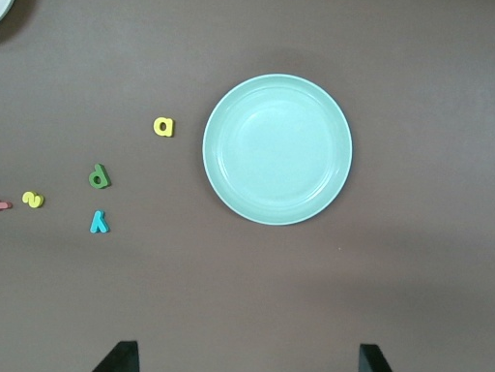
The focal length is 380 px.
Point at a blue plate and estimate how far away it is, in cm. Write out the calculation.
Pixel: (277, 139)
Edges: (277, 75), (277, 224)
Apparent span = 224 - 75 = 149 px
Actual span ≈ 19.8 cm
Depth = focal length * actual span / apparent span = 380 * 19.8 / 149 = 50.5 cm
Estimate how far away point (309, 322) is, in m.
0.581
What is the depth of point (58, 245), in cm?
55.6
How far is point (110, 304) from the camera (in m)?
0.577
